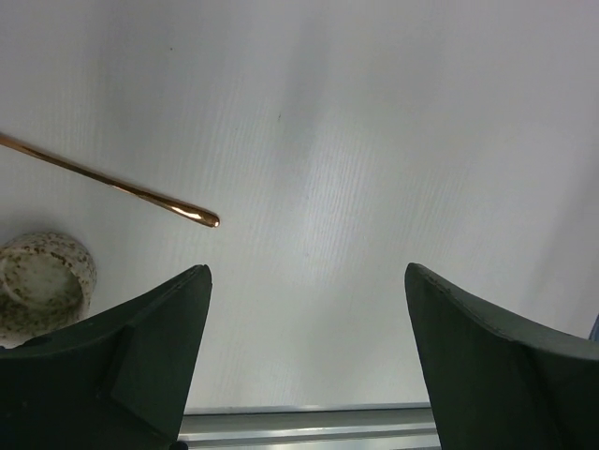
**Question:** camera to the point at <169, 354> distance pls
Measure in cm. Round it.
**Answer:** 11 cm.

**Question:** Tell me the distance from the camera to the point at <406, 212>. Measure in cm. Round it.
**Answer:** 33 cm.

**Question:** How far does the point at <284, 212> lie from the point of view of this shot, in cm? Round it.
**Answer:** 30 cm.

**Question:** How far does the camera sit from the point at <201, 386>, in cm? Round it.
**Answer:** 33 cm.

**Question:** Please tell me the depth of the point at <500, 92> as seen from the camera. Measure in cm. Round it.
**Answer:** 31 cm.

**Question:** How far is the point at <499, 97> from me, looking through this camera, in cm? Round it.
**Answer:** 32 cm.

